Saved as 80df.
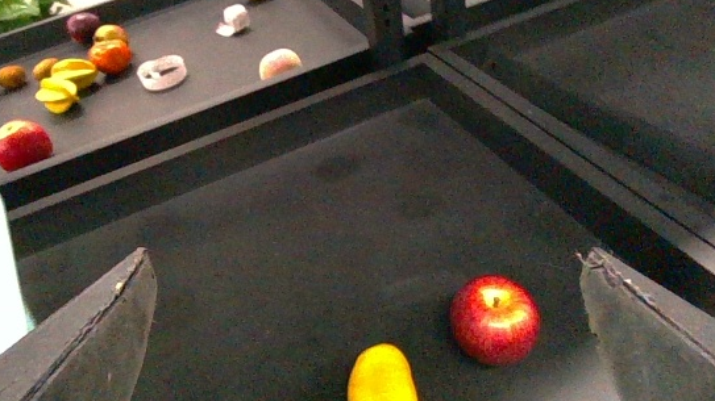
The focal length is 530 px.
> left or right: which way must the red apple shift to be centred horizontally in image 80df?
left
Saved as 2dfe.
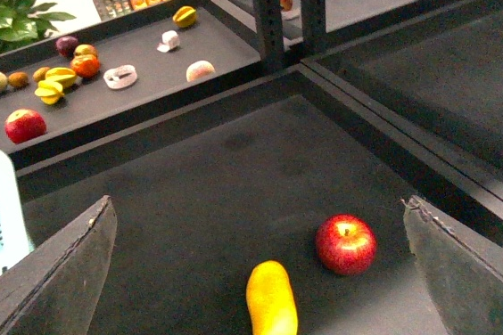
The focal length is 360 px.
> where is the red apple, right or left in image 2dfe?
right
